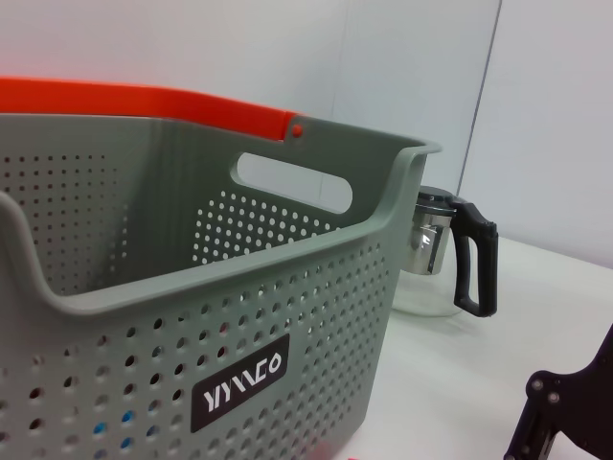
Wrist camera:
farthest of pixel (336, 385) and pixel (480, 280) = Pixel (480, 280)
sensor-to-pixel (604, 130) distance = 86 cm
which nearer pixel (231, 131) vs pixel (612, 313) = Pixel (231, 131)
sensor-to-pixel (44, 234) distance = 42 cm
spatial distance pixel (44, 234) to pixel (18, 190) = 4 cm
pixel (18, 190) distance from viewpoint = 40 cm
